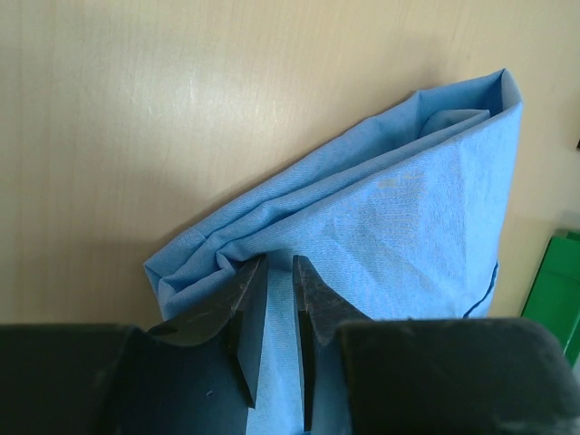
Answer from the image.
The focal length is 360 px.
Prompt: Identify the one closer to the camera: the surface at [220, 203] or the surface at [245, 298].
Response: the surface at [245, 298]

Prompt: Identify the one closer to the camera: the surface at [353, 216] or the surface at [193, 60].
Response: the surface at [193, 60]

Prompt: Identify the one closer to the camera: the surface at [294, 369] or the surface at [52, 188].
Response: the surface at [52, 188]

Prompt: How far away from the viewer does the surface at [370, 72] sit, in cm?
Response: 16.9 centimetres

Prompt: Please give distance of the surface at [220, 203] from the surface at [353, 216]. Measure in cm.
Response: 5.6 centimetres

